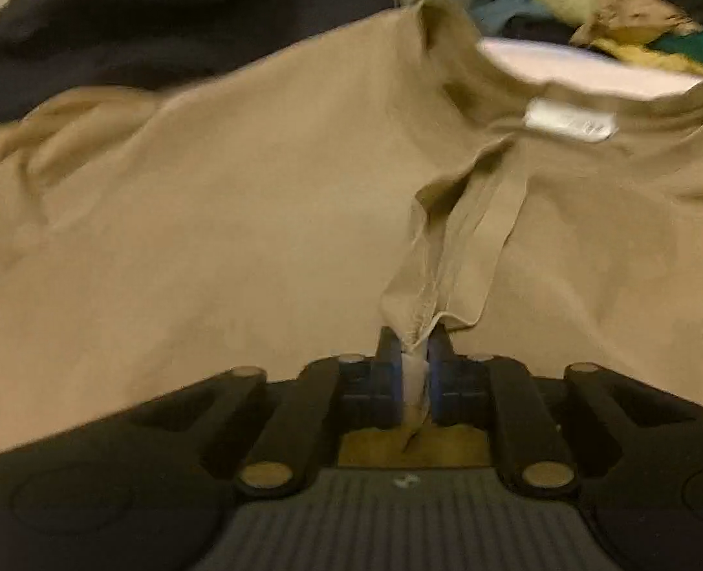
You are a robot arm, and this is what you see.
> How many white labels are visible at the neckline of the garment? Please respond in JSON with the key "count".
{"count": 1}
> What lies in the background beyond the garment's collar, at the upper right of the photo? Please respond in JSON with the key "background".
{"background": "a pile of fabric-like items in various colours"}
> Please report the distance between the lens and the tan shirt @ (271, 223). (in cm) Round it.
19 cm
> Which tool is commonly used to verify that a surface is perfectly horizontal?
A spirit level
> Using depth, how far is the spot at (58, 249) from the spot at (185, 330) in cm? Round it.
8 cm
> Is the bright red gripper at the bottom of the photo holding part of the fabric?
The gripper is holding part of the fabric, but it is black rather than bright red.
